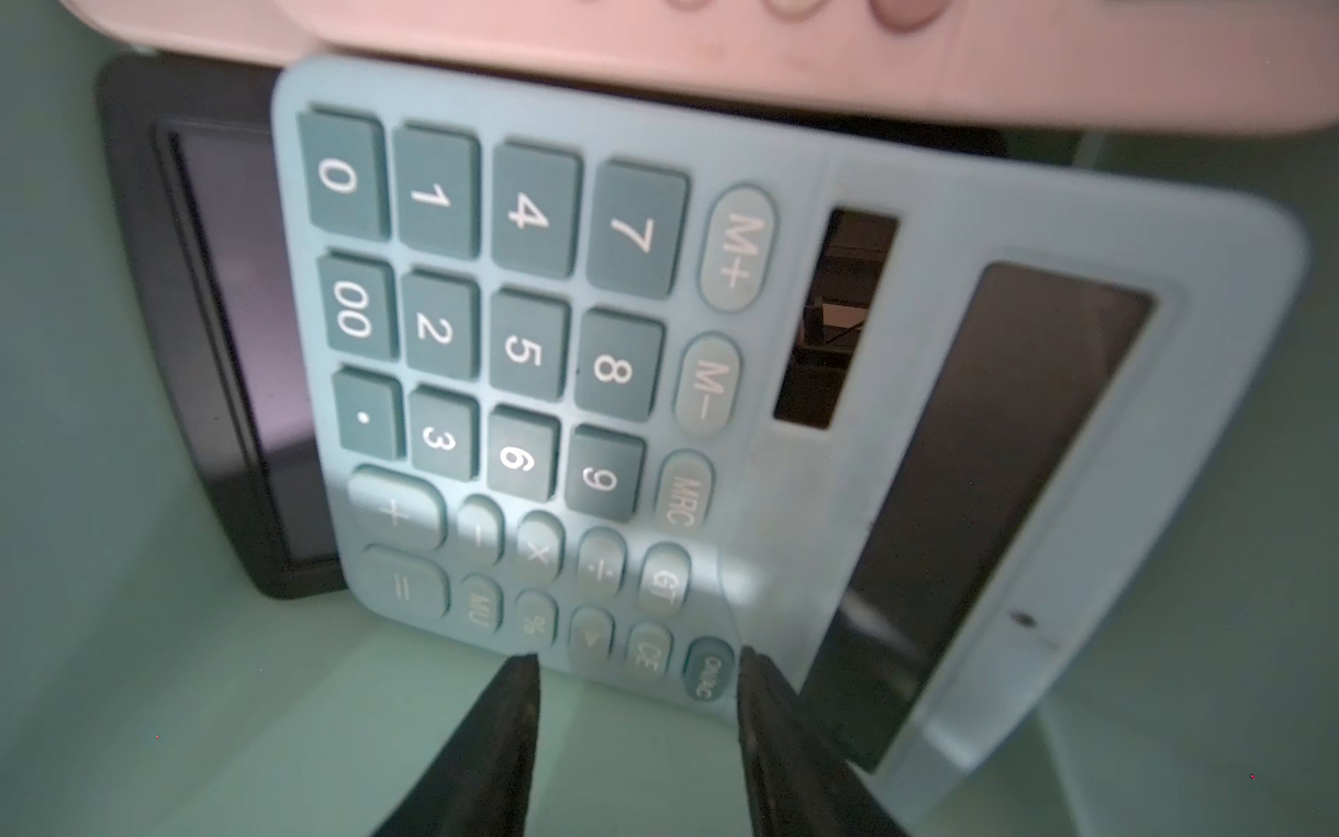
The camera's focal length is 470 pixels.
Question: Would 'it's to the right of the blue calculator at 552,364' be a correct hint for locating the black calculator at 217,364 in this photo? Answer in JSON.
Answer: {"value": "no"}

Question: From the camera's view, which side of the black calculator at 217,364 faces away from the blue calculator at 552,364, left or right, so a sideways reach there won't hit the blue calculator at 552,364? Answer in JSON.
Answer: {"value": "left"}

